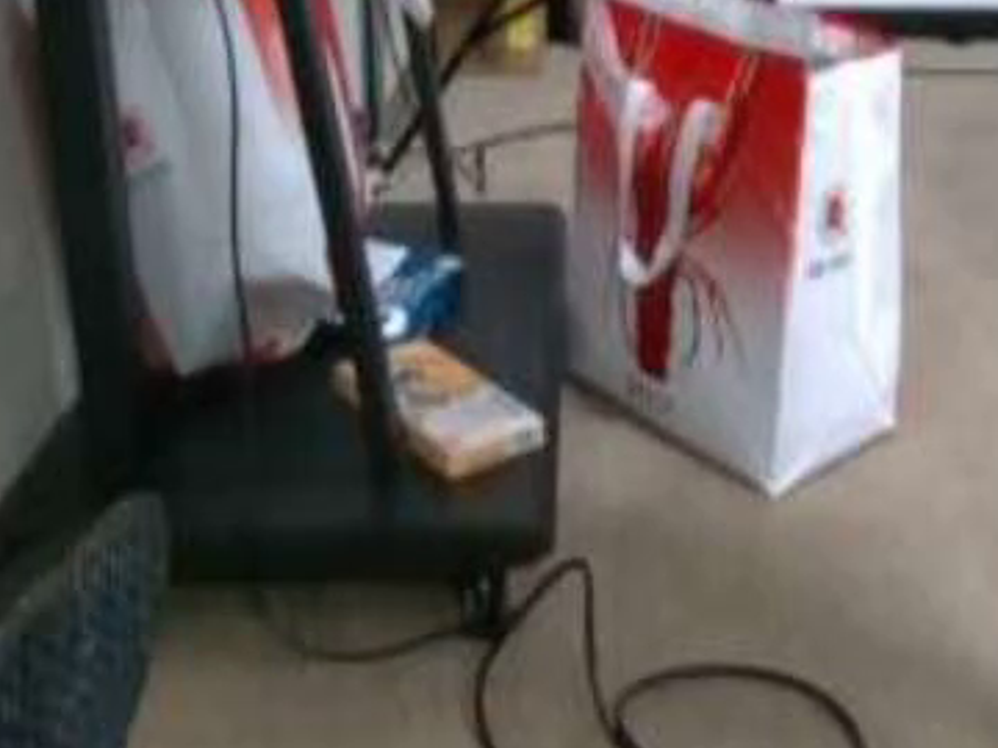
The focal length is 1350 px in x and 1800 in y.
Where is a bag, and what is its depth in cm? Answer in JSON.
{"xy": [736, 123], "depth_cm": 117.3}
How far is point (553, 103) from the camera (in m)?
2.408
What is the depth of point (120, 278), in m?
1.007
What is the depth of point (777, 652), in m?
1.030
